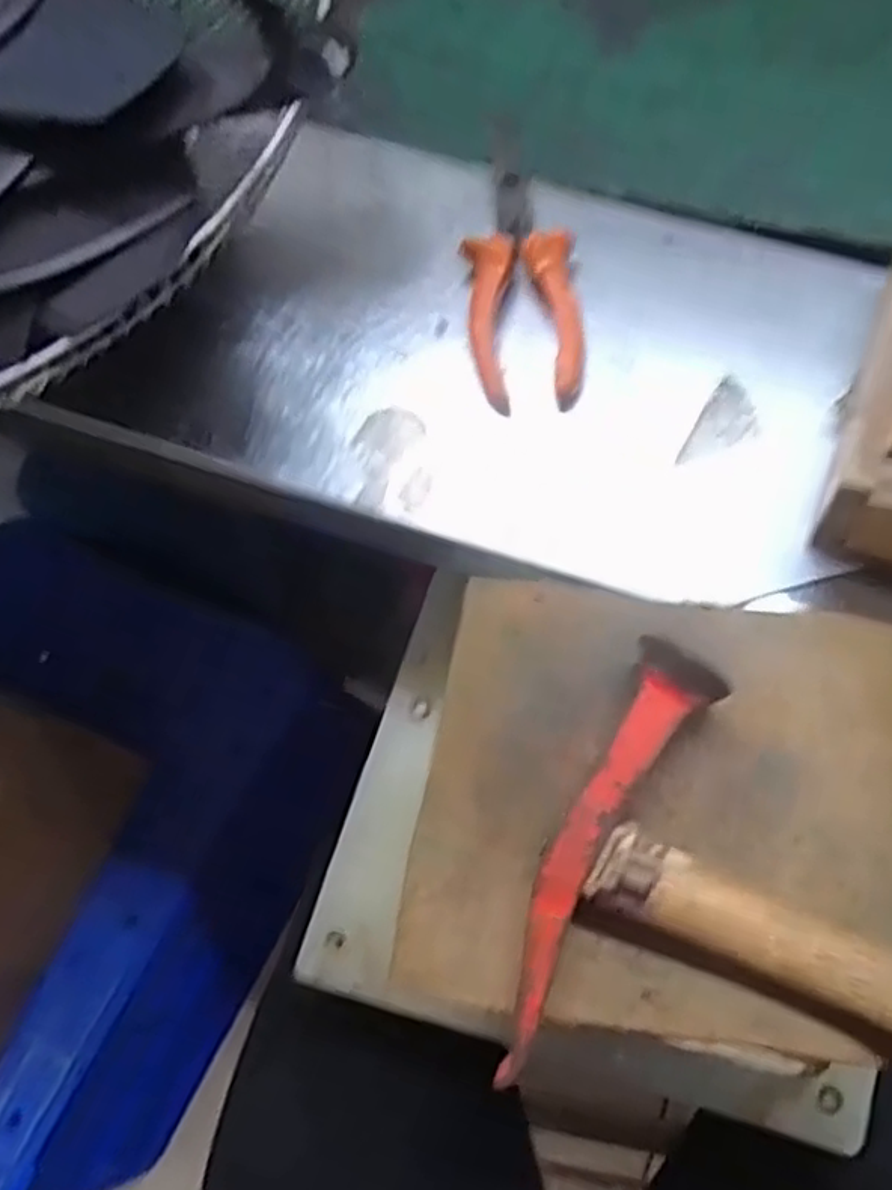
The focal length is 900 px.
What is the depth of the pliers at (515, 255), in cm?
43.1
